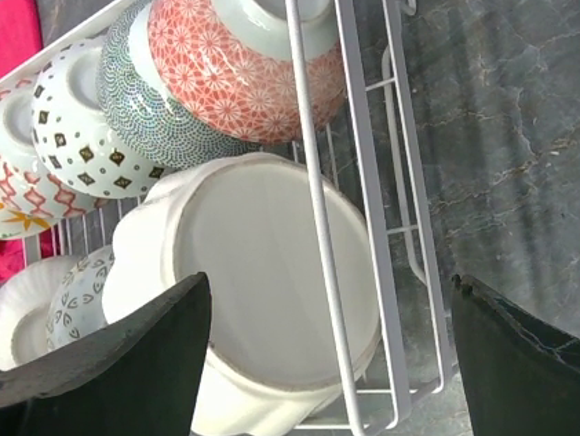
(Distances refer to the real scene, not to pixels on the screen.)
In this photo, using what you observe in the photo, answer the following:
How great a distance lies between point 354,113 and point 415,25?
0.133m

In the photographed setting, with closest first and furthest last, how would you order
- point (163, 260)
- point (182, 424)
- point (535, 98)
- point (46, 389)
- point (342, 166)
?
point (46, 389) < point (182, 424) < point (163, 260) < point (535, 98) < point (342, 166)

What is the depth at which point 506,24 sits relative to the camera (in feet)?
1.003

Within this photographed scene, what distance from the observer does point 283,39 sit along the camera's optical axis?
25.7 centimetres

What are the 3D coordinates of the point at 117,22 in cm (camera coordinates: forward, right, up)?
(31.0, -9.5, 10.9)

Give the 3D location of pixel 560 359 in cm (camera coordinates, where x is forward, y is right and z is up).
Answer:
(8.4, 4.4, -2.3)

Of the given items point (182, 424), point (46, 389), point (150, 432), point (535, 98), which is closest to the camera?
point (46, 389)

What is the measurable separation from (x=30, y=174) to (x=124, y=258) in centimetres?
20.7

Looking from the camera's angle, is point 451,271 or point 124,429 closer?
point 124,429

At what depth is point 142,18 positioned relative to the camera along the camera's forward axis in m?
0.295

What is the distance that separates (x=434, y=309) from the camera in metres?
0.301

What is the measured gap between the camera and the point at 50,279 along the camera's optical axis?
0.384 metres

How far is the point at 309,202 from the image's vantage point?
25.0cm

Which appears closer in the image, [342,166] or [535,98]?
[535,98]

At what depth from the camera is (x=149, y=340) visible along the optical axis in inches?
4.02

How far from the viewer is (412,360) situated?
34.0cm

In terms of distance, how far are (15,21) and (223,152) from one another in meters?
0.440

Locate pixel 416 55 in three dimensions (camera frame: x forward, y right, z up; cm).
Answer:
(34.0, 8.1, 10.3)

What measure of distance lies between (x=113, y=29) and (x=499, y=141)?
22.9 cm

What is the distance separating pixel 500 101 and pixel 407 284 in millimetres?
127

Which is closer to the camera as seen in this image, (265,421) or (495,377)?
(495,377)

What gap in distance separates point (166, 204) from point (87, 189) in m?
0.173

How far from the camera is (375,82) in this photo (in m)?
0.359
